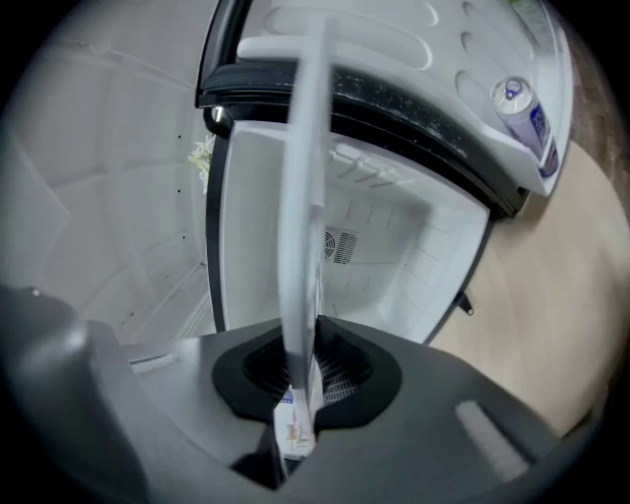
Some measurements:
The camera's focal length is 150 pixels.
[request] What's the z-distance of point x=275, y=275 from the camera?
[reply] Approximately 17.0 inches
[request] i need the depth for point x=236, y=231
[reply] Approximately 8.1 inches
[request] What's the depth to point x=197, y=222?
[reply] Approximately 127.2 inches
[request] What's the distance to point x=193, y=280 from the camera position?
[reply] Approximately 113.7 inches
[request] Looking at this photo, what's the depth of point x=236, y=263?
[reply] Approximately 8.8 inches
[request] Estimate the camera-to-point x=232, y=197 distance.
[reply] Approximately 6.7 inches
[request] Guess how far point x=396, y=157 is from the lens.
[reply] Approximately 5.9 inches
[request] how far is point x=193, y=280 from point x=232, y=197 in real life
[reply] Approximately 155.2 inches
